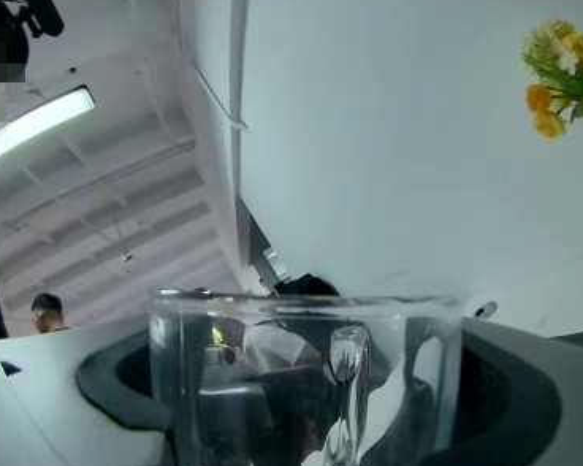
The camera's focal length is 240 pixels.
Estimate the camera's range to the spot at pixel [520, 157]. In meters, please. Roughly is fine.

It's roughly 0.31 meters from the lens.

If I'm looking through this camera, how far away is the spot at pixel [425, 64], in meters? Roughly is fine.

0.36 meters.

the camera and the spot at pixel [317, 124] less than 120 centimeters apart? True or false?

true

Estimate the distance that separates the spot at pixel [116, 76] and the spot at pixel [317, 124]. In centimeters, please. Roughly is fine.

Best guess: 211 centimeters.

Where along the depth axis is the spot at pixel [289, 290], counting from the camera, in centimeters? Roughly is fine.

Somewhere near 148 centimeters.

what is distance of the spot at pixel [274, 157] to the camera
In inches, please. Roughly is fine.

Depth: 47 inches.

